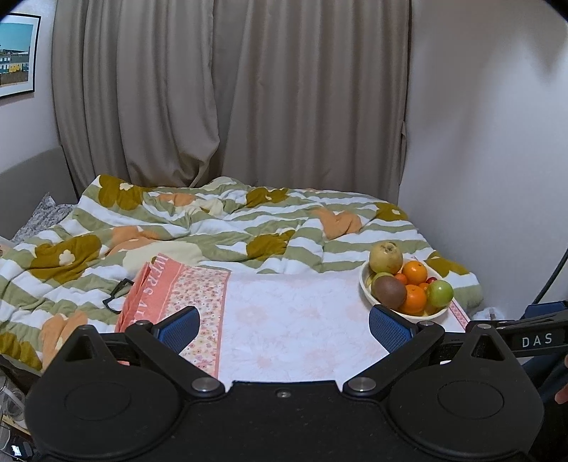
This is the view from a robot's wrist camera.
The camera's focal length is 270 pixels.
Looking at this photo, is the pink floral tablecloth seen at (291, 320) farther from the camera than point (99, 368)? yes
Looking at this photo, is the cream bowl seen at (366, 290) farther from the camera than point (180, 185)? no
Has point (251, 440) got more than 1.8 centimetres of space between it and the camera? yes
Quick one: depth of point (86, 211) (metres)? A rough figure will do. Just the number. 0.93
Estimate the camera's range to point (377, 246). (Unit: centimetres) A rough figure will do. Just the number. 51
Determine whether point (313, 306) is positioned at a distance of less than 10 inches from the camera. no
